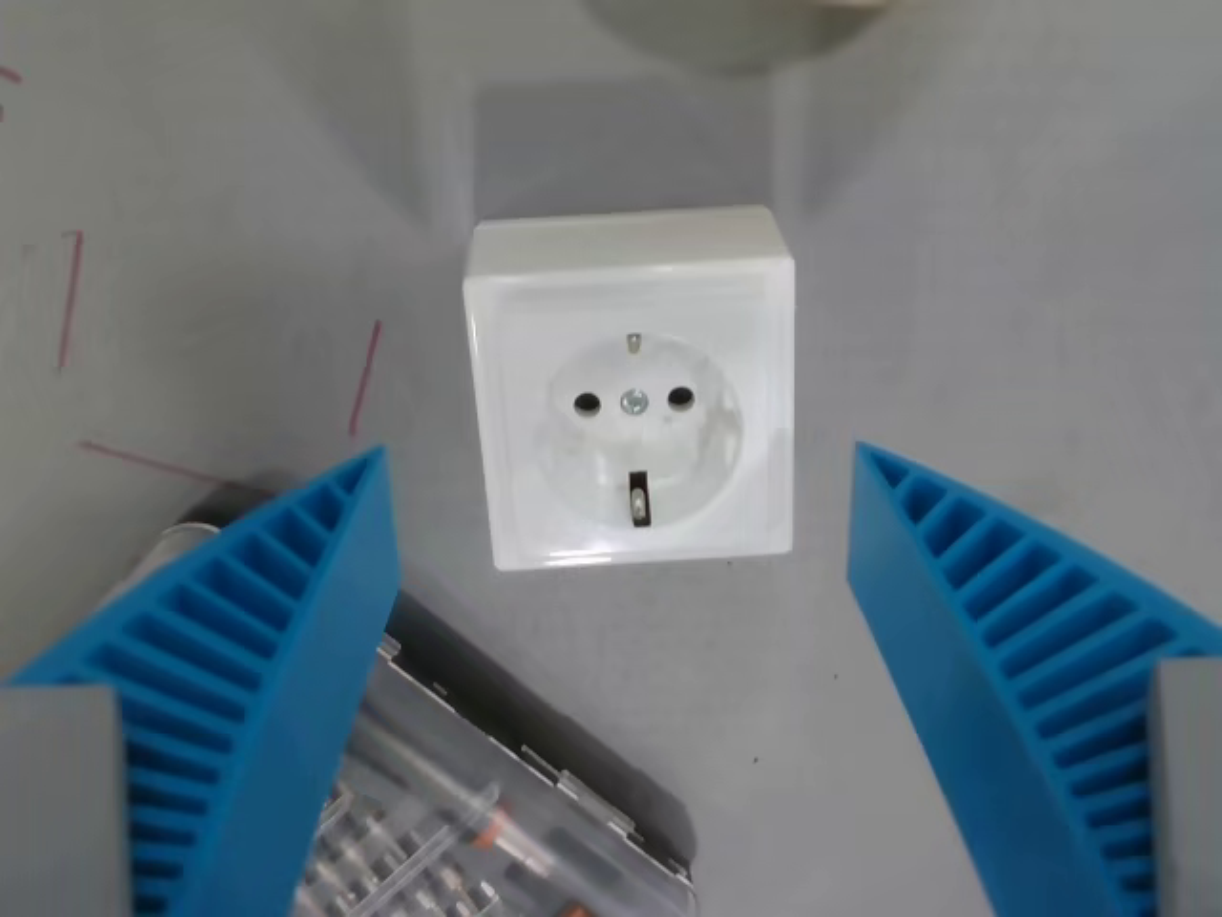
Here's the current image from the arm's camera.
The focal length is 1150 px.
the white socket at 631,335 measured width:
0.060m
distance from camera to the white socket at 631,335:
0.213m
